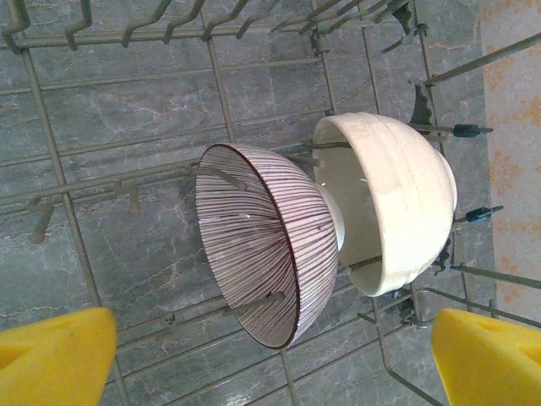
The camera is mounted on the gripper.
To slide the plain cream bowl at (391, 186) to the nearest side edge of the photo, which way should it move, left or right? right
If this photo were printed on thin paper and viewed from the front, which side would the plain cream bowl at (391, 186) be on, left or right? right
